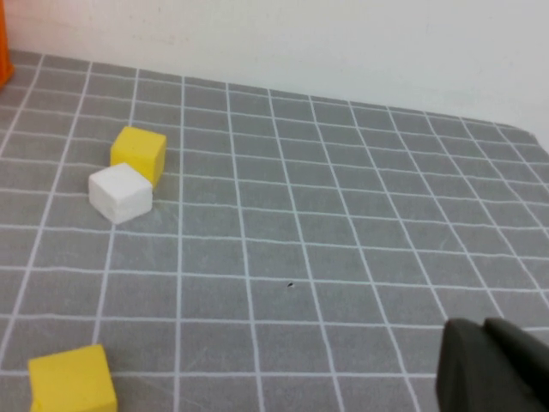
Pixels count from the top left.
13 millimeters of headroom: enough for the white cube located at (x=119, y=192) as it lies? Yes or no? no
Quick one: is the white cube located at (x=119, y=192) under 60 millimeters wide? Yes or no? yes
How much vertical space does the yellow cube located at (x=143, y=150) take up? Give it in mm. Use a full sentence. The yellow cube located at (x=143, y=150) stands 34 millimeters high.
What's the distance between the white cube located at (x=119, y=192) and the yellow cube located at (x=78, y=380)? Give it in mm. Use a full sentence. The white cube located at (x=119, y=192) and the yellow cube located at (x=78, y=380) sit about 154 millimeters from each other.
